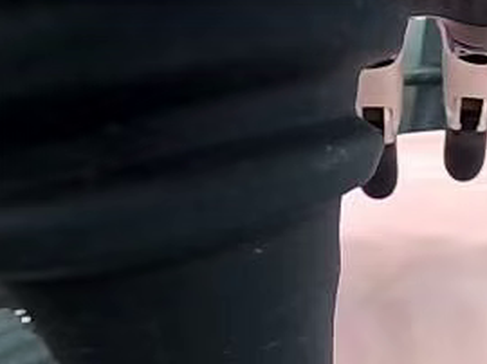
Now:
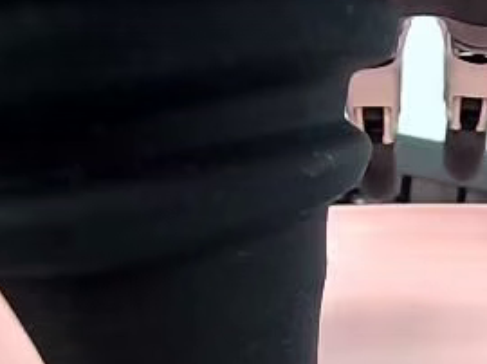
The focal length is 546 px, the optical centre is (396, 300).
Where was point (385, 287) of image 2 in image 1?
out of view
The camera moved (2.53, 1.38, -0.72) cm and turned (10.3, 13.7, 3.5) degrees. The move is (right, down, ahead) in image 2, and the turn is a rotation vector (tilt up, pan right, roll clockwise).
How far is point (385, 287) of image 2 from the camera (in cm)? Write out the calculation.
Same point in image 1: out of view, so can't triangulate
Depth by eye ≈ 22.6 cm
